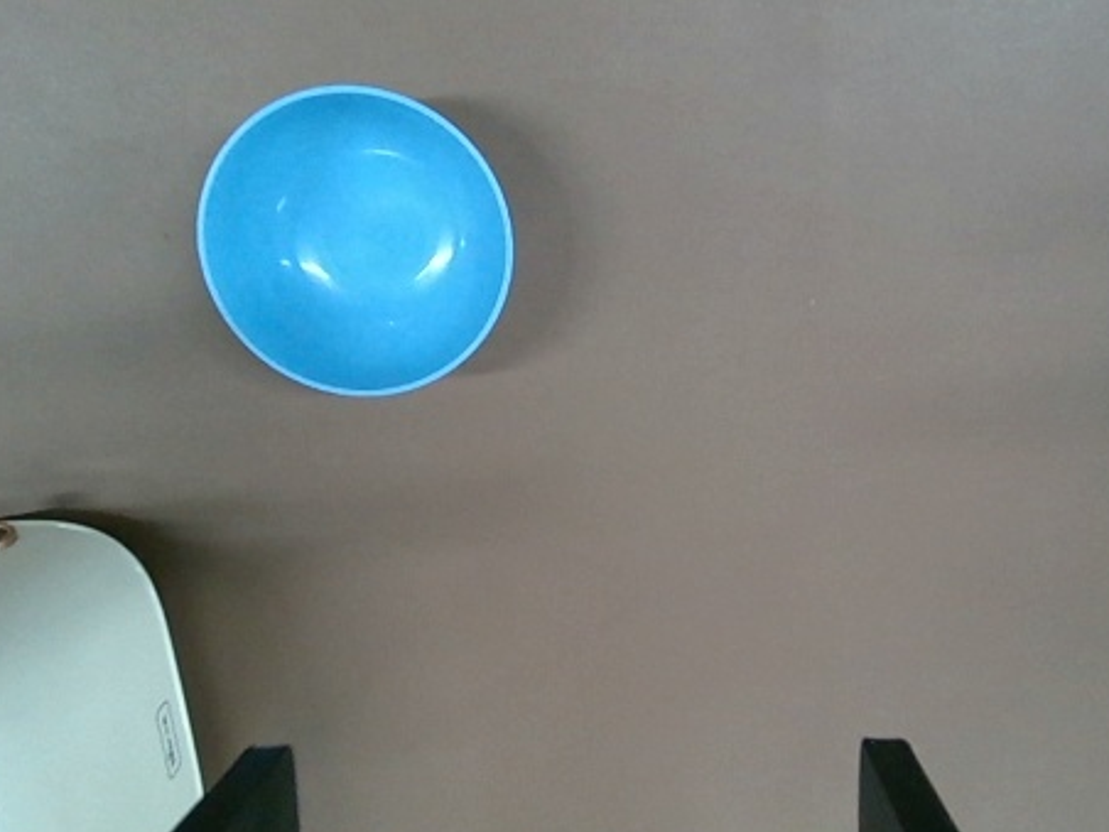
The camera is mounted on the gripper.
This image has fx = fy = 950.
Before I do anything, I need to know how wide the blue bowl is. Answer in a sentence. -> I'd put it at 13.3cm.
